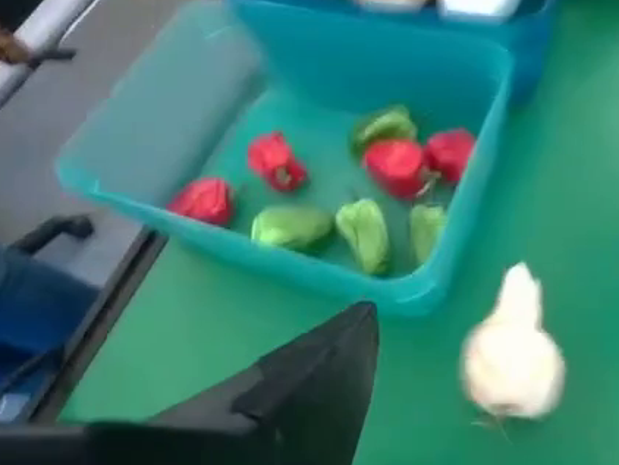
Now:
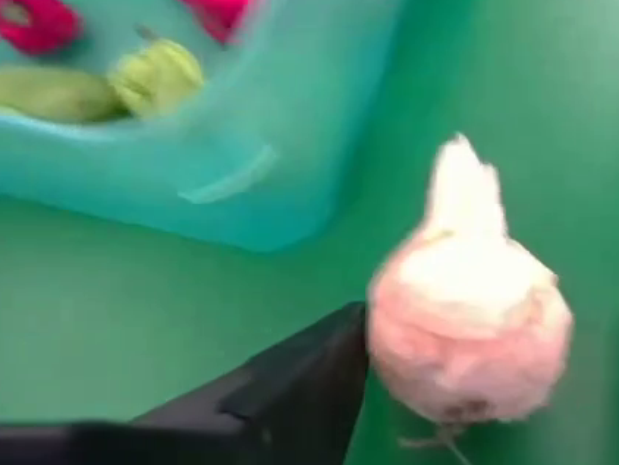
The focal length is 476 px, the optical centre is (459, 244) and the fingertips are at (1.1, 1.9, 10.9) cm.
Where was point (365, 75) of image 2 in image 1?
[463, 228]
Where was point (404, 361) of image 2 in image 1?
[478, 381]
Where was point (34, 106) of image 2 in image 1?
[294, 228]
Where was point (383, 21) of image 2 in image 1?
[478, 195]
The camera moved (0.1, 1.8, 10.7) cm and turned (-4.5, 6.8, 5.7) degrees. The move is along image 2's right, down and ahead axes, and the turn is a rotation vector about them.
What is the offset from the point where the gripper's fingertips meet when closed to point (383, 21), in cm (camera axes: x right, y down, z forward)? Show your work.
In image 1: (478, 195)
Lens distortion: small
With the camera's turn undone = (478, 195) rotated by (4.5, -6.8, -5.7) degrees = (414, 158)
Disparity in y = 158 - 21 = 137 px
Pixels from centre = 158 - 244 = -86 px
Depth = (focal length * move down - pixels from centre * move ahead) / disparity = (476 * 1.8 - (-86) * 10.7) / 137 = (856.8 - (-920.2)) / 137 = 1777 / 137 = 13.0 cm
Right of the camera = (x - centre x) * depth / focal length = (383 - 459) * 13.0 / 476 = -2.1 cm
Down from the camera = (y - centre y) * depth / focal length = (21 - 244) * 13.0 / 476 = -6.1 cm
Offset = (right, down, depth) - fingertips = (-2.1, -6.1, 13.0) - (1.1, 1.9, 10.9) = (-3.2, -8.0, 2.1) cm
Would the fingertips close on that exact spot? no
